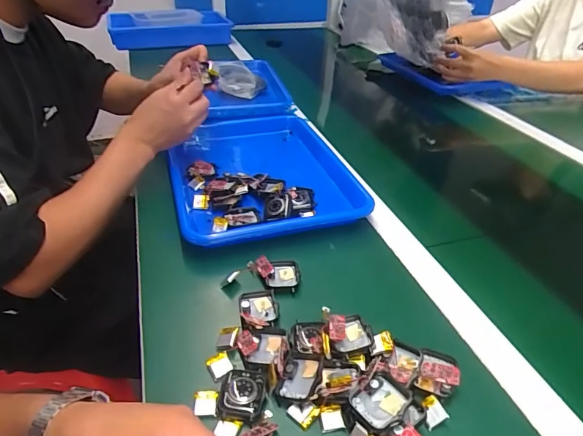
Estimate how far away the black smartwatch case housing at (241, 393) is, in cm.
34.7
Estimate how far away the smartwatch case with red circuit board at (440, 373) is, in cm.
37.2
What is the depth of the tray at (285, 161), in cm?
65.9
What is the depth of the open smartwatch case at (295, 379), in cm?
35.7
